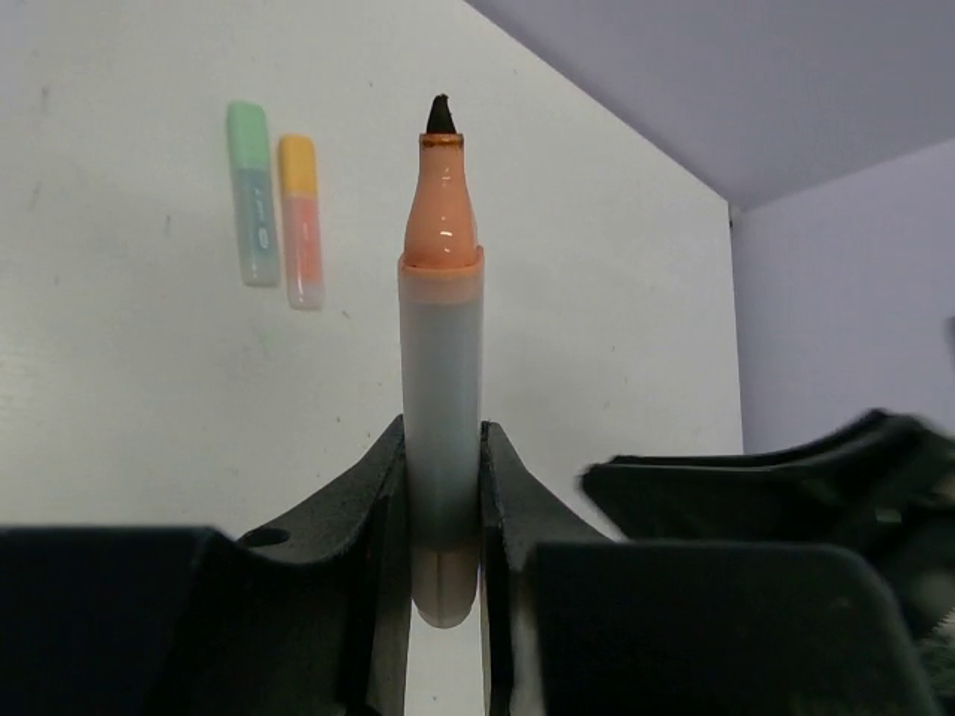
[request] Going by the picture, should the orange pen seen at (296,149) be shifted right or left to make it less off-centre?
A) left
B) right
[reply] B)
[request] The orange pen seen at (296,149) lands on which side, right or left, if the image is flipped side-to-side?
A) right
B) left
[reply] A)
